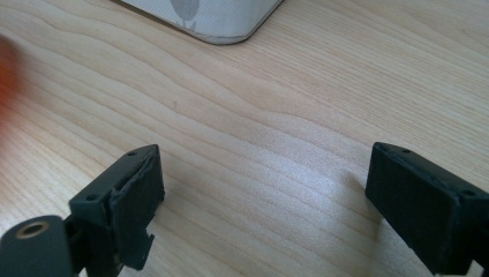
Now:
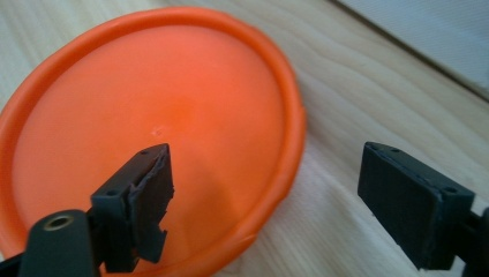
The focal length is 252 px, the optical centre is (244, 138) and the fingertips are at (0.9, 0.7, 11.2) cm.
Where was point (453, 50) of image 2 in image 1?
out of view
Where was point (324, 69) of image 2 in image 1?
[58, 40]
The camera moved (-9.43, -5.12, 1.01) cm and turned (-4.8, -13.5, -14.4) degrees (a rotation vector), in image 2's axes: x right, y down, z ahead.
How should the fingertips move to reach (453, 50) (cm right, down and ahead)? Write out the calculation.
In image 1: out of view, so can't triangulate
Depth by eye ≈ 12.1 cm
Right of the camera ≈ 10.2 cm
Down from the camera ≈ -4.3 cm
Offset = (right, down, depth) - fingertips = (10.2, -4.3, 12.1) - (0.9, 0.7, 11.2) = (9.3, -5.0, 0.9) cm
Is that point where the fingertips would close? no
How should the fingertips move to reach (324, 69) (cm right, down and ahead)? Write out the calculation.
In image 1: (58, 40)
Lens distortion: small
Without the rotation = (58, 40) rotated by (4.8, 13.5, 14.4) degrees = (160, -5)
Parallax in x = 160 - 324 = -164 px
Pixels from centre = 160 - 244 = -84 px
Depth = (focal length * move right - pixels from centre * move ahead) / parallax = (252 * (-9.43) - (-84) * 1.01) / (-164) = (-2376.36 - (-84.84)) / (-164) = -2291.52 / (-164) = 14.0 cm
Right of the camera = (x - centre x) * depth / focal length = (324 - 244) * 14.0 / 252 = 4.4 cm
Down from the camera = (y - centre y) * depth / focal length = (69 - 138) * 14.0 / 252 = -3.8 cm
Offset = (right, down, depth) - fingertips = (4.4, -3.8, 14.0) - (0.9, 0.7, 11.2) = (3.5, -4.5, 2.8) cm
Is that point where the fingertips would close? no
